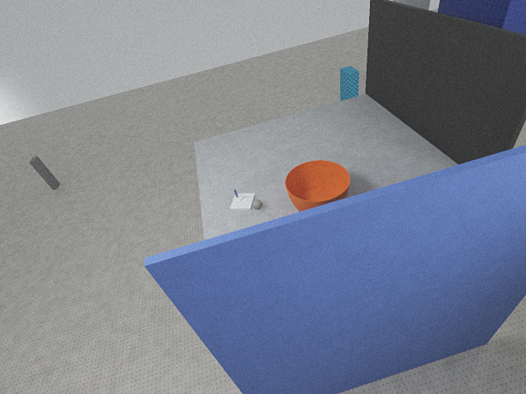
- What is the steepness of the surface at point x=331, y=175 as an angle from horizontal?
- Approx. 76°.
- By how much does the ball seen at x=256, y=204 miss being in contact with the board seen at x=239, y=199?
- Approx. 10 mm.
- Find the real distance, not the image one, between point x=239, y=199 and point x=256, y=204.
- Approx. 107 mm.
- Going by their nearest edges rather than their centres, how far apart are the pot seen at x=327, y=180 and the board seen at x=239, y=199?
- Approx. 173 mm.
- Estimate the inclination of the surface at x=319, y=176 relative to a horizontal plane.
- Approx. 73°.
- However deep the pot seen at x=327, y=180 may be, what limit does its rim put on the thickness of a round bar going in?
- Approx. 240 mm.
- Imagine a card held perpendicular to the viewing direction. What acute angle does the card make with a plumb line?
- Approx. 42°.
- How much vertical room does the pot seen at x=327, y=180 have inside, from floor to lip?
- Approx. 124 mm.
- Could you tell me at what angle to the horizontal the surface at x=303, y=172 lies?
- Approx. 80°.
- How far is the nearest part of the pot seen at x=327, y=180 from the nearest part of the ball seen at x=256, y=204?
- Approx. 122 mm.
